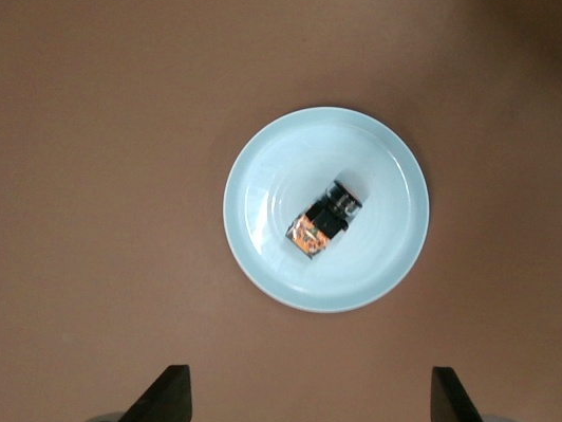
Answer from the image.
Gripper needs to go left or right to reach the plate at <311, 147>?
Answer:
Going by the photo, left.
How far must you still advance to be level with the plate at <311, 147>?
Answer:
Approx. 8.6 in.
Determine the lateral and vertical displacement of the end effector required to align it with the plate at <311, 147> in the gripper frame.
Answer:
It's 0.5 in left and 4.8 in up in the gripper's frame.
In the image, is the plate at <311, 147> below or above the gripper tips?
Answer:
The plate at <311, 147> appears above the gripper tips in the image.
